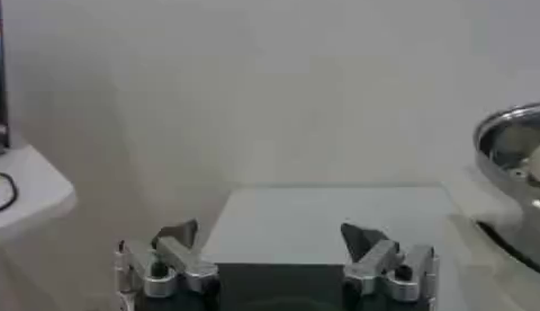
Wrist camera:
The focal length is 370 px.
Compared with pixel (388, 142), pixel (95, 213) is farther from the lens by 23.5cm.
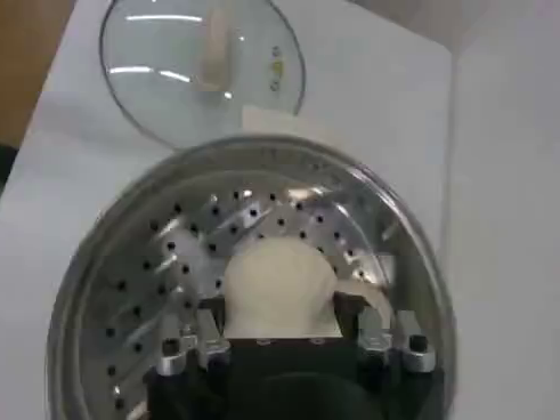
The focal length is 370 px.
Compared with pixel (194, 256), pixel (529, 79) is farther from the lens by 24.1cm.
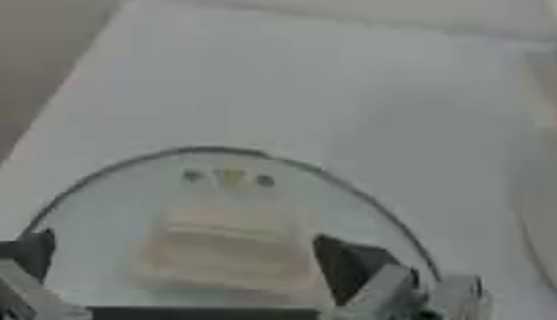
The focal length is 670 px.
Compared with pixel (547, 233), pixel (65, 11) is farther from the lens by 35.6cm.
